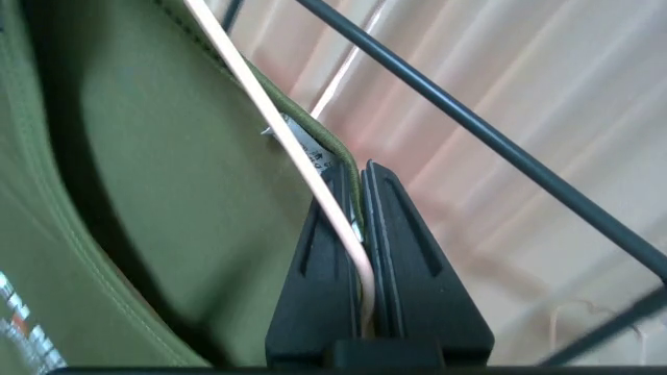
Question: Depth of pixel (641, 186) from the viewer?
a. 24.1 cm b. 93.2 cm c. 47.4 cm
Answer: c

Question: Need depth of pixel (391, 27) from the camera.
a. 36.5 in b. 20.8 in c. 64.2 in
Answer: b

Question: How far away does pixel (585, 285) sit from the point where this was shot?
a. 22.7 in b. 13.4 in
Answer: a

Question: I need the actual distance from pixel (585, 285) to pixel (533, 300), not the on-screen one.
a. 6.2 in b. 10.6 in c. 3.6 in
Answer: c

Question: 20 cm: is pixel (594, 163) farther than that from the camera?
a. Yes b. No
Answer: a

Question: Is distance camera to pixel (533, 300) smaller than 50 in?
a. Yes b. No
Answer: a

